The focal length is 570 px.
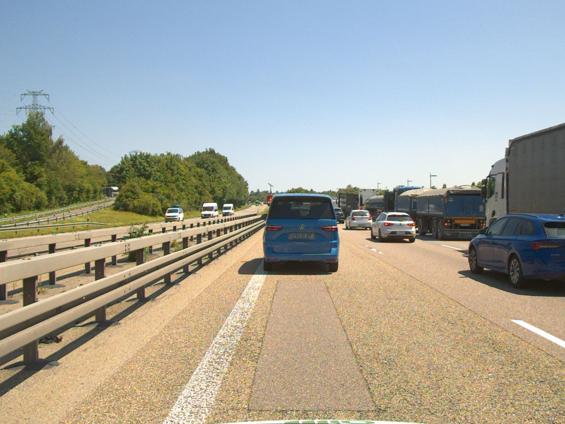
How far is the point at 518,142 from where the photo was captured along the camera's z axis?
63.7ft

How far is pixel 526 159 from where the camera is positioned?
18866 millimetres

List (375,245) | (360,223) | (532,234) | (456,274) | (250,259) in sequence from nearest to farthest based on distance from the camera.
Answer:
(532,234)
(456,274)
(250,259)
(375,245)
(360,223)

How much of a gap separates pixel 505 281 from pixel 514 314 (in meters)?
4.22

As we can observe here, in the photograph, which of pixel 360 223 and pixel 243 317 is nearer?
pixel 243 317

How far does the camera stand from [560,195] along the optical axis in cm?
1641

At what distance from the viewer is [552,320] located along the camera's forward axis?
26.2 feet

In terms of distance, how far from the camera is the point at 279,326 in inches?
290

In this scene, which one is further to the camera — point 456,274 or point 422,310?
point 456,274

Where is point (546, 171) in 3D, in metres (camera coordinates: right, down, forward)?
(8.12, -1.20, 17.33)

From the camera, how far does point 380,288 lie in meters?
11.2

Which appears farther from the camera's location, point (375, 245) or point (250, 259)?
point (375, 245)

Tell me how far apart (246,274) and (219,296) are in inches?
132

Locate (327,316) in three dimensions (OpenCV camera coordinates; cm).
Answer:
(65, 142, 816)

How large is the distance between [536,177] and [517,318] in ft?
37.4

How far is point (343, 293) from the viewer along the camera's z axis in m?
10.5

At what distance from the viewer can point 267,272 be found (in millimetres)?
13741

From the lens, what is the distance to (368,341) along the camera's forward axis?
6.64 m

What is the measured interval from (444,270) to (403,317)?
22.0 ft

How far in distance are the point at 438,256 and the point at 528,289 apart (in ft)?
25.5

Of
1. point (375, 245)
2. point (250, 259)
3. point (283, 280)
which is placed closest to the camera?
point (283, 280)

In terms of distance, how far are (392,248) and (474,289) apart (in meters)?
11.6

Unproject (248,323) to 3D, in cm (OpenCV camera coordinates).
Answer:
(-45, 143, 767)
